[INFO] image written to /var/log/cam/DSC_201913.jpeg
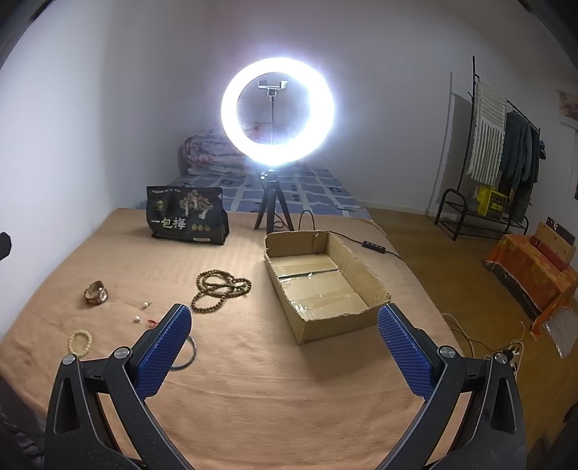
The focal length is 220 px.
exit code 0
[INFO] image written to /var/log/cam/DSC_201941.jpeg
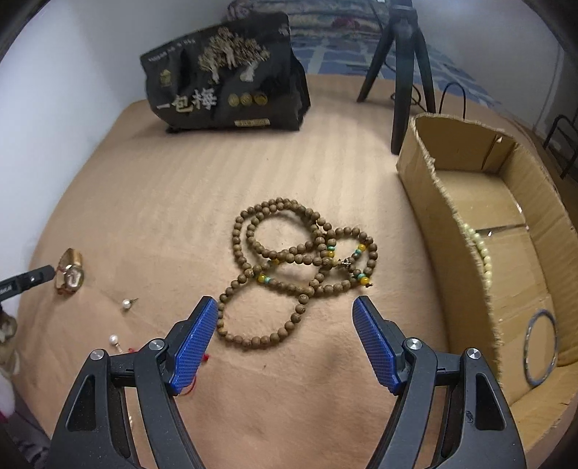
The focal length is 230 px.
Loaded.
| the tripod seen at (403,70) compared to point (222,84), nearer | tripod seen at (403,70) |
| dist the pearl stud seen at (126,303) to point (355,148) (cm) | 28.0 |
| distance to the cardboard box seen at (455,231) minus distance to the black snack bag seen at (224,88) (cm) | -12.7 |
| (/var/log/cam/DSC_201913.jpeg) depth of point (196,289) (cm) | 41.4 |
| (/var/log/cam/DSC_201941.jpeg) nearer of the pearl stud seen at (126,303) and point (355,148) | pearl stud seen at (126,303) |
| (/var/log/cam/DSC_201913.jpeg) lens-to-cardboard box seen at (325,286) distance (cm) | 44.6 |
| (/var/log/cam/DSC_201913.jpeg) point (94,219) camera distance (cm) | 55.5 |
